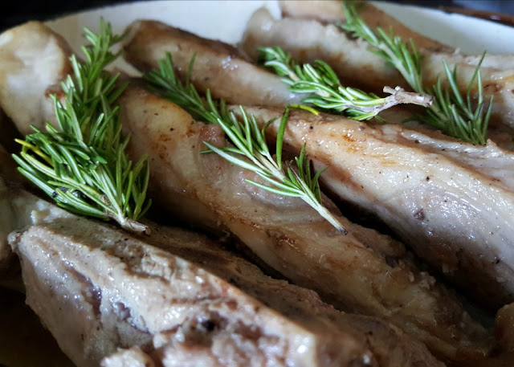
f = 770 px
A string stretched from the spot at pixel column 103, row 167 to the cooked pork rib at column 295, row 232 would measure 2.4 in.
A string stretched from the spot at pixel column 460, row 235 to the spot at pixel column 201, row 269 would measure 3.1 in.
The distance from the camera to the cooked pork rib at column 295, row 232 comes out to 9.2 in.
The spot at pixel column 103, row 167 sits 9.0 in from the camera.
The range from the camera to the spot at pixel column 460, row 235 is 9.0 in.
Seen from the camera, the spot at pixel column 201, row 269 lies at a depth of 8.0 in.
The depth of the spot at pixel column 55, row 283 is 8.6 in.
